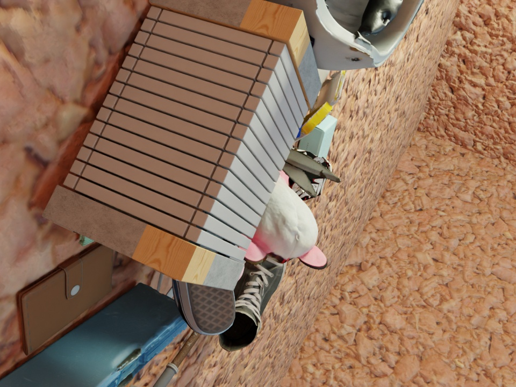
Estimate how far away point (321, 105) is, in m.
0.86
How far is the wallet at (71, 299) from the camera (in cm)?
52.7
